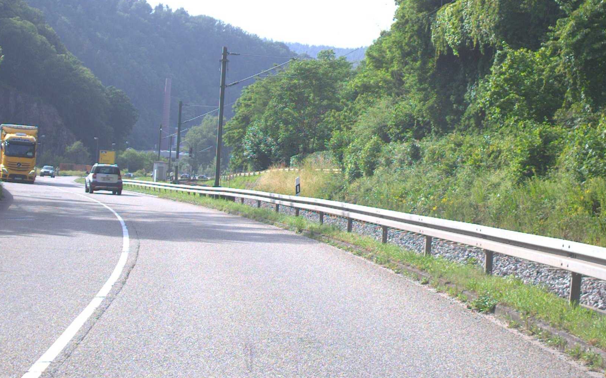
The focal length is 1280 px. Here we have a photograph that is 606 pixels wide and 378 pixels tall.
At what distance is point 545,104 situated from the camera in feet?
160

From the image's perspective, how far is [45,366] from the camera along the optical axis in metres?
9.71

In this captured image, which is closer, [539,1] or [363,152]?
[539,1]

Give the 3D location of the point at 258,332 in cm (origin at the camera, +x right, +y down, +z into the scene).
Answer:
(-42, 134, 1203)

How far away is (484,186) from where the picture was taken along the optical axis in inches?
1543

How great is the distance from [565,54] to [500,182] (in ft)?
34.7

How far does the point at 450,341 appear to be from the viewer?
456 inches

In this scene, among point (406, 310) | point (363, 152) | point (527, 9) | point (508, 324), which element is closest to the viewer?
point (508, 324)

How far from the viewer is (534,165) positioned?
36.9 m

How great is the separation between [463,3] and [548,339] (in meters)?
46.4

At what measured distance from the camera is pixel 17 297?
14.7m

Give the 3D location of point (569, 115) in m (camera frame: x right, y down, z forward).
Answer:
(8.65, -2.35, 41.66)

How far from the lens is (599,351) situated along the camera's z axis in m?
10.3

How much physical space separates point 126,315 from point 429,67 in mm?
52920

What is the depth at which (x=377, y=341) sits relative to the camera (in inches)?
454

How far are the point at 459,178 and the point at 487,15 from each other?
1004cm

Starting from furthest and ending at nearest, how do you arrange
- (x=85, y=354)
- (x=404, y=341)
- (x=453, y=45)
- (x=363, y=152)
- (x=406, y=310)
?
1. (x=363, y=152)
2. (x=453, y=45)
3. (x=406, y=310)
4. (x=404, y=341)
5. (x=85, y=354)

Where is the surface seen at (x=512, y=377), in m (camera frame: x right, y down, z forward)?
(1.56, 1.40, 9.59)

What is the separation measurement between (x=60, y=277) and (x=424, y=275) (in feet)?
16.8

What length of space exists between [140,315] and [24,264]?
21.7 feet

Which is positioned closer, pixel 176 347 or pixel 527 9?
pixel 176 347

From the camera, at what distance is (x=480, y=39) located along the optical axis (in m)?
55.1

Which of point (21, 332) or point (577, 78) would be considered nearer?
point (21, 332)
